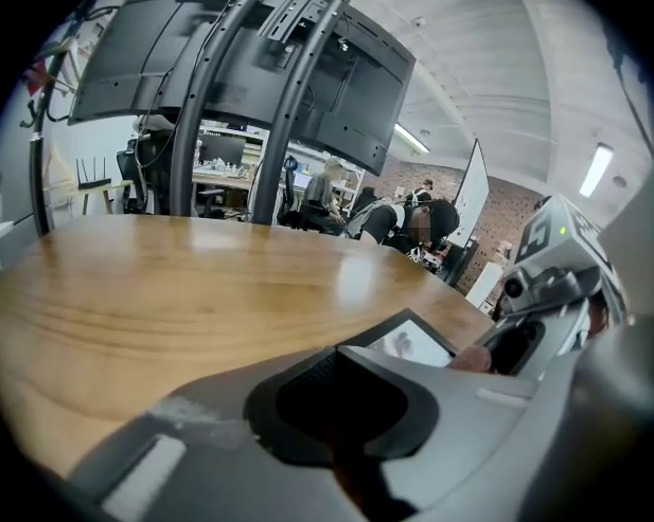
The camera is separated from the spot at pixel column 471, row 329 by two hundred fourteen millimetres.
In camera coordinates, the spot at pixel column 214, row 133 has a depth of one thousand seven hundred seventy-seven millimetres.
Along the camera's viewing axis, the spot at pixel column 352, row 177 is three thousand two hundred fifteen millimetres out.
